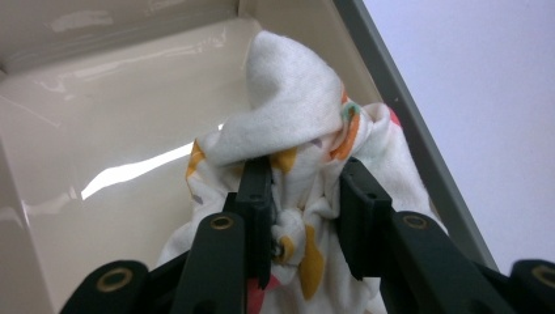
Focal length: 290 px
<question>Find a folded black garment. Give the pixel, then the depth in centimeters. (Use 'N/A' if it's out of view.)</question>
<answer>N/A</answer>
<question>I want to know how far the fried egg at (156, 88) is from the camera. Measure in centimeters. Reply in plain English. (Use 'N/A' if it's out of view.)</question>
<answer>N/A</answer>
